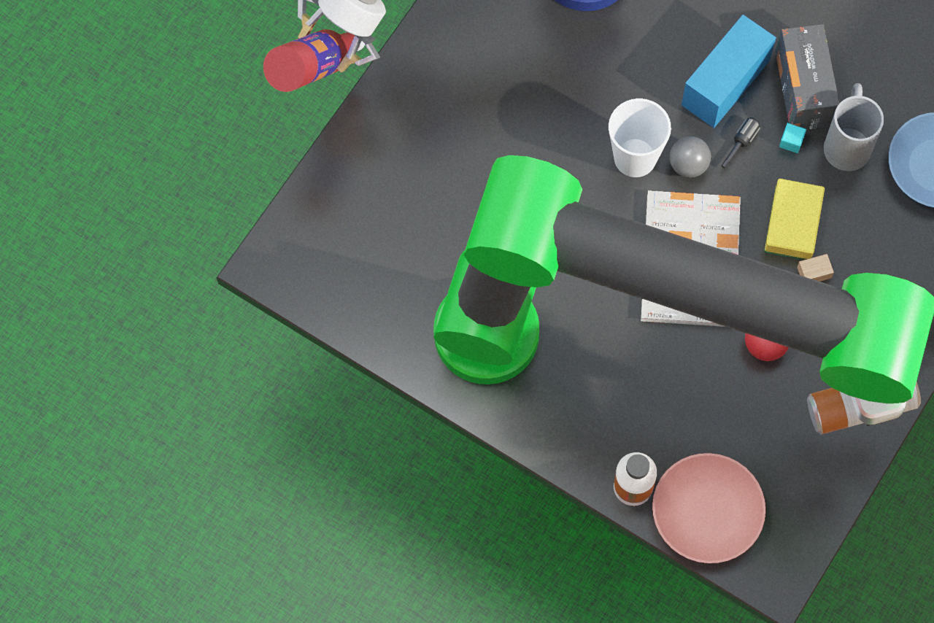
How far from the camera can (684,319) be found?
302.0 cm

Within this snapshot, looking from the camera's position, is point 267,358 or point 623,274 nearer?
point 623,274

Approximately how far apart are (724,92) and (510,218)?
639mm

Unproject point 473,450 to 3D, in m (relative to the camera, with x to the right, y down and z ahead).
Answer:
(0.012, 0.235, 3.769)

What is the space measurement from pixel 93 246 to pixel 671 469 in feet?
4.50

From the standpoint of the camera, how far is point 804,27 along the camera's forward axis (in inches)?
121.88

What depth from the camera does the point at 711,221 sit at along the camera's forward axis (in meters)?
3.07

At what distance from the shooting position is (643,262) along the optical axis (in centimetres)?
254.9

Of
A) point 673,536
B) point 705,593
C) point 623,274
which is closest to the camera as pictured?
point 623,274

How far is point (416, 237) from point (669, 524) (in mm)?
529

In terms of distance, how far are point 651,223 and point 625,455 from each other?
35.4 centimetres

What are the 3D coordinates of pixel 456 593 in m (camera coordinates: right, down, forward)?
(-0.017, 0.466, 3.690)

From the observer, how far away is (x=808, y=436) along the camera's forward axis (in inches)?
117.33

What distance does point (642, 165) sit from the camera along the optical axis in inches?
119.97

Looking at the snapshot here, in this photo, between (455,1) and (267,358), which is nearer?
(455,1)

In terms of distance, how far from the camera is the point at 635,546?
12.180 feet

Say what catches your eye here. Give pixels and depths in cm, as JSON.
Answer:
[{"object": "cup", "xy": [638, 136], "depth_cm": 311.0}]

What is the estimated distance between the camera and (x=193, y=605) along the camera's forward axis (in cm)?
368.9
